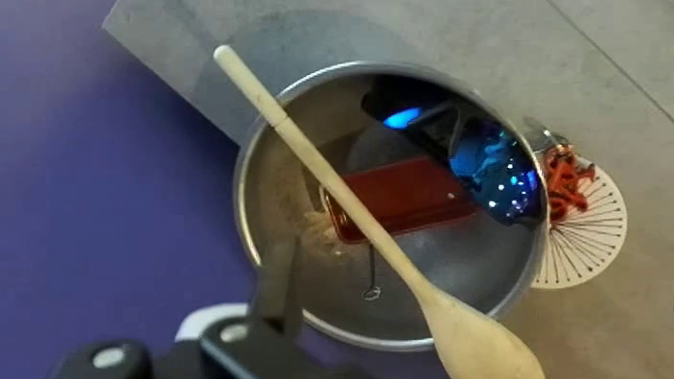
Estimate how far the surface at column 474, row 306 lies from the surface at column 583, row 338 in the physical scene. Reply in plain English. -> I'd say 0.115 m.
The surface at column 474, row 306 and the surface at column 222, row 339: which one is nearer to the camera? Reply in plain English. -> The surface at column 222, row 339 is closest.
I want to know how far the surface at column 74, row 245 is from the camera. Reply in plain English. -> The camera is 0.443 m from the surface at column 74, row 245.
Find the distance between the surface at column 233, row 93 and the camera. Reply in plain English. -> About 0.496 m from the camera.
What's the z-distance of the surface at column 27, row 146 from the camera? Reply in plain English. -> Approximately 0.461 m.
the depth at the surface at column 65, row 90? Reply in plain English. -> The depth is 0.491 m.
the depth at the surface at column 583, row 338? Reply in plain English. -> Roughly 0.518 m from the viewpoint.
